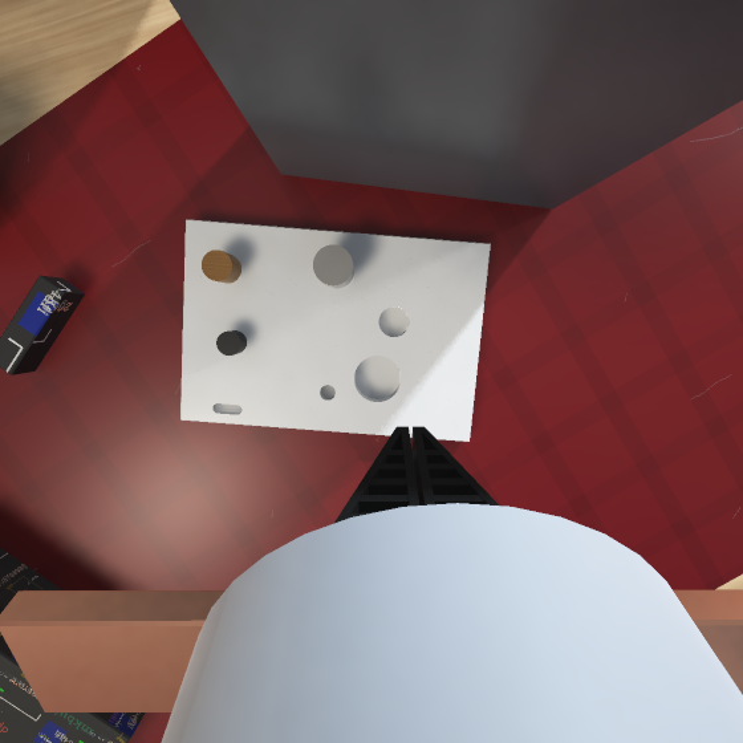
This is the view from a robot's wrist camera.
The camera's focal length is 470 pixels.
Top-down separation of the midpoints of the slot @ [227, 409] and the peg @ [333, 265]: 10.1 centimetres
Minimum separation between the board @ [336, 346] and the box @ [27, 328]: 6.0 centimetres
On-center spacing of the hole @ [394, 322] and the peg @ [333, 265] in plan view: 4.3 centimetres
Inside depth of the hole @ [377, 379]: 1.0 centimetres
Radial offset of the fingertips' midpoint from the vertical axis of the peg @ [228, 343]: 8.9 centimetres
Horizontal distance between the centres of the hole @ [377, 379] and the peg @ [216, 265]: 10.3 centimetres
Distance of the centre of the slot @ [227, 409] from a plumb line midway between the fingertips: 9.4 centimetres
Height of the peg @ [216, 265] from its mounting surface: 1.8 centimetres
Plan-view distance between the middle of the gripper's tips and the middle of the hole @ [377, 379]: 0.6 centimetres
